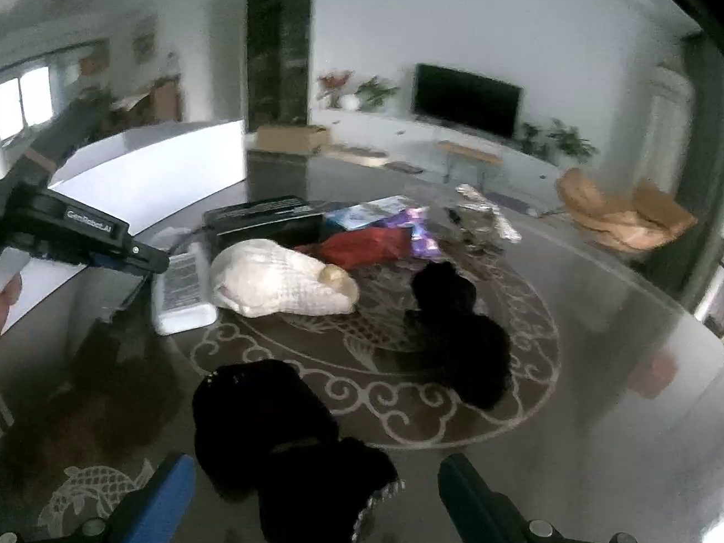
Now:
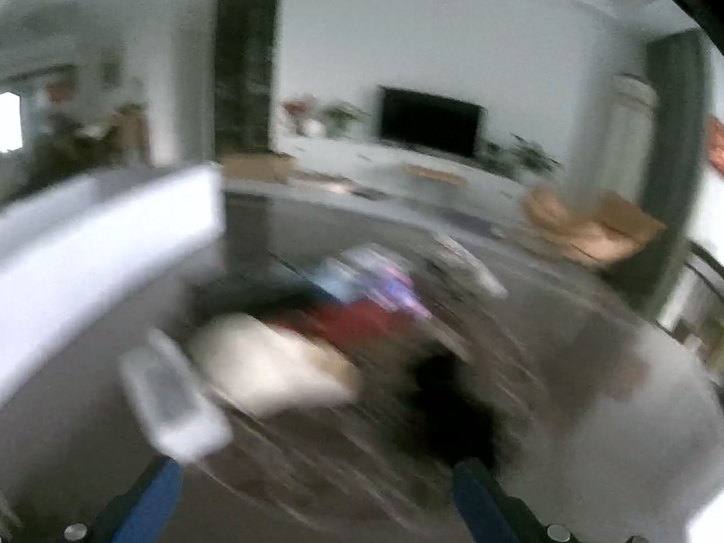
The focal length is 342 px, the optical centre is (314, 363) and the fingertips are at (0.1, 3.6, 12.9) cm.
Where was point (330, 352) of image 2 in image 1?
[336, 271]
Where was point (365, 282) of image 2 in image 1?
[378, 218]
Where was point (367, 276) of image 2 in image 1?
[381, 213]
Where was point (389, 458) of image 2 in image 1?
[394, 378]
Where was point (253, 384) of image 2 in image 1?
[257, 293]
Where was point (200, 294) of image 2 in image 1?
[217, 218]
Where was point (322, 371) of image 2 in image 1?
[326, 285]
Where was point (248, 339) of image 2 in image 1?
[255, 252]
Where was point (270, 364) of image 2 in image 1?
[275, 276]
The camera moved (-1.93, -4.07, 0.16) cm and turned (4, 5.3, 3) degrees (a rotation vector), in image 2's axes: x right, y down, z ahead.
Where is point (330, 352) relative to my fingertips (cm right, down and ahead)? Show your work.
Same point in image 1: (336, 271)
Lens distortion: small
Without the rotation = (336, 271) rotated by (-4, -5.3, -3) degrees = (300, 296)
Shift in y = 296 - 352 = -56 px
Pixels from centre = 296 - 363 = -67 px
Depth = (focal length × move down - pixels from centre × move ahead) / shift = (342 × (-4.07) - (-67) × 0.16) / (-56) = (-1391.94 - (-10.72)) / (-56) = -1381.22 / (-56) = 24.7 cm
Right of the camera = (x - centre x) × depth / focal length = (330 - 314) × 24.7 / 342 = 1.2 cm
Down from the camera = (y - centre y) × depth / focal length = (352 - 363) × 24.7 / 342 = -0.8 cm
From the fingertips = (right, down, depth) - fingertips = (1.2, -0.8, 24.7) - (0.1, 3.6, 12.9) = (1.1, -4.4, 11.8) cm
Between the fingers? no
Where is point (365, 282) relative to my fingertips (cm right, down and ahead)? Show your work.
Same point in image 1: (378, 218)
Lens distortion: too large to triangulate
Estimated depth ≈ 29.6 cm
Right of the camera ≈ 4.6 cm
Down from the camera ≈ -7.2 cm
From the fingertips = (right, down, depth) - fingertips = (4.6, -7.2, 29.6) - (0.1, 3.6, 12.9) = (4.5, -10.8, 16.7) cm
Between the fingers? no
